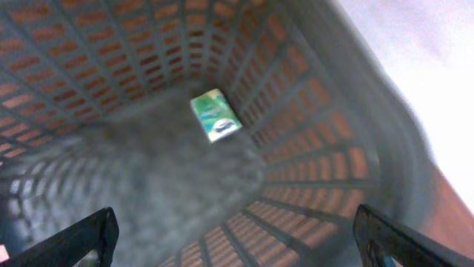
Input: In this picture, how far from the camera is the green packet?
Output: 15.1 inches.
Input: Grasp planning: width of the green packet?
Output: 2.1 inches.
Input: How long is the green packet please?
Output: 3.0 inches.
